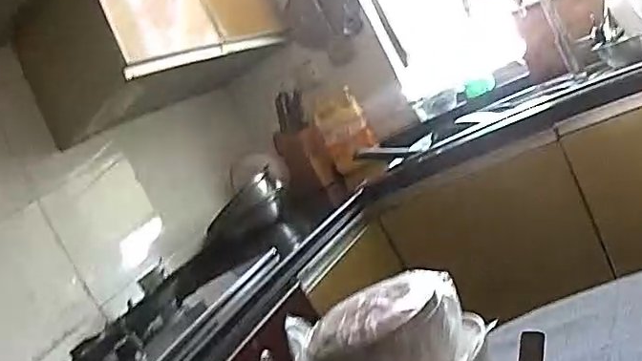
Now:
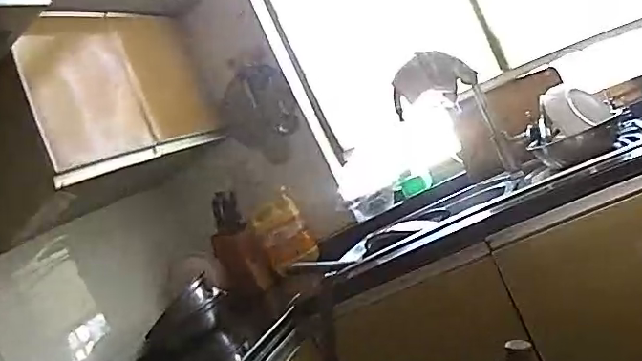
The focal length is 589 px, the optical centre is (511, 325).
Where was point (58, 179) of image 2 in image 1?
[129, 70]
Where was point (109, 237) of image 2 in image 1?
[172, 135]
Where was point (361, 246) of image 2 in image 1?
[427, 137]
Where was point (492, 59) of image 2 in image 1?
out of view
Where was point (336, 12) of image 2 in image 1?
out of view
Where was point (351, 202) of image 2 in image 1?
[413, 102]
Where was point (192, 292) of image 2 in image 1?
[255, 185]
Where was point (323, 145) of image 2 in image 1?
[386, 47]
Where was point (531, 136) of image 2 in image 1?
[596, 37]
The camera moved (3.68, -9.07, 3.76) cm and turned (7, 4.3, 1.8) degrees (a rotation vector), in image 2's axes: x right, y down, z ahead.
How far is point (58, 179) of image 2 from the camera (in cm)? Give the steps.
Same point in image 1: (129, 70)
Lens distortion: too large to triangulate
Depth ≈ 88.2 cm
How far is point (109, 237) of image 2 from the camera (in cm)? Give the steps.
Same point in image 1: (172, 135)
Lens distortion: too large to triangulate
Depth ≈ 134.3 cm
